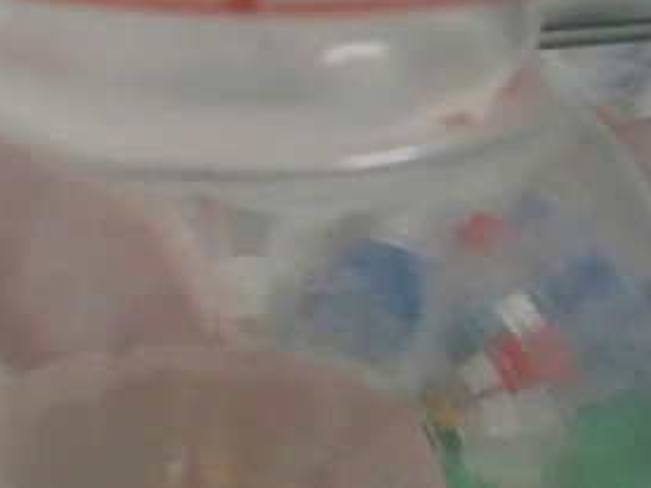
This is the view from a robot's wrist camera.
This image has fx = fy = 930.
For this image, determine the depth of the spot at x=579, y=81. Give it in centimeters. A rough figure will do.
77

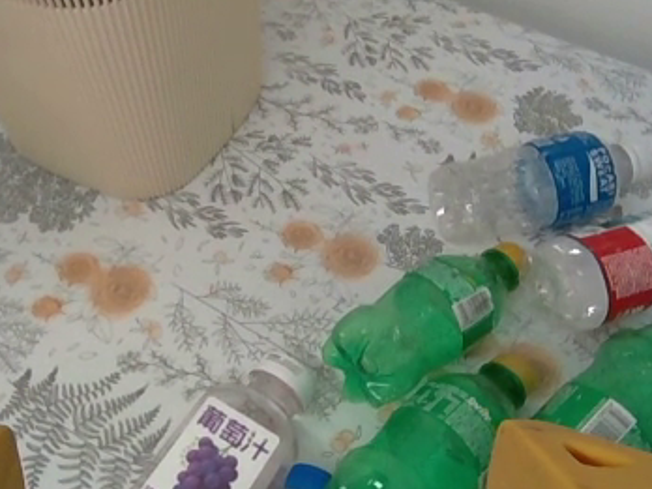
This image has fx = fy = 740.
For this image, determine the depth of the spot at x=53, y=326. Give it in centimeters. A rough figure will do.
53

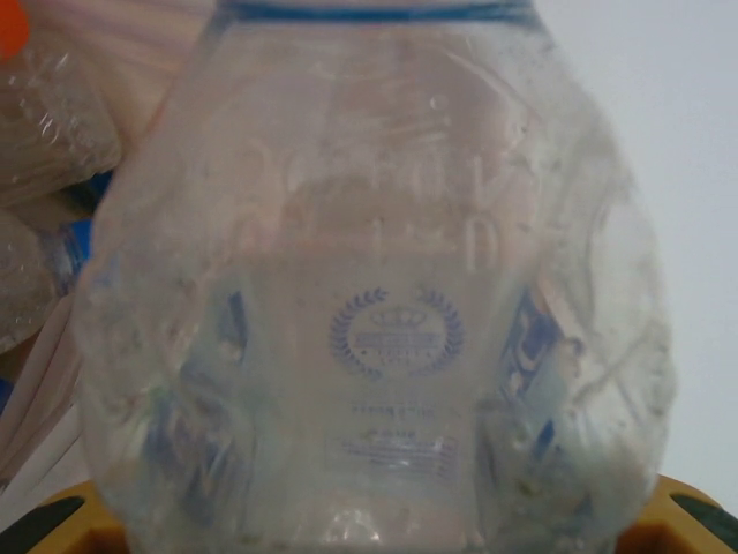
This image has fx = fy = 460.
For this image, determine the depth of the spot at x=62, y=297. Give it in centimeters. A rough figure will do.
19

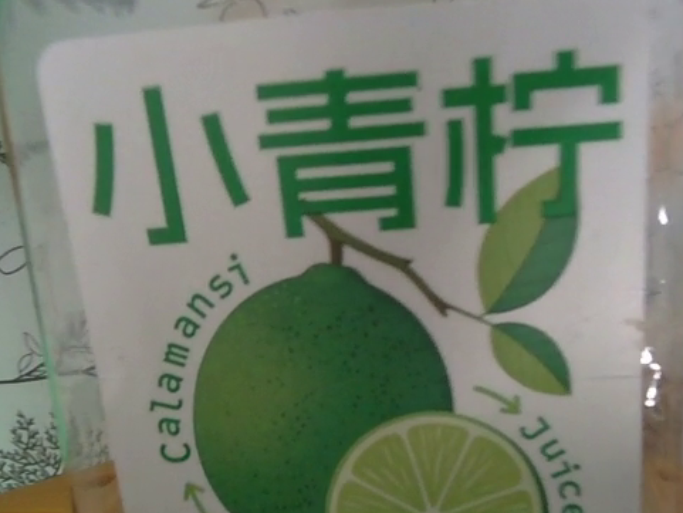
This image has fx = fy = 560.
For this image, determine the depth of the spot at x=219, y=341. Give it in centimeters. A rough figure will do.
6

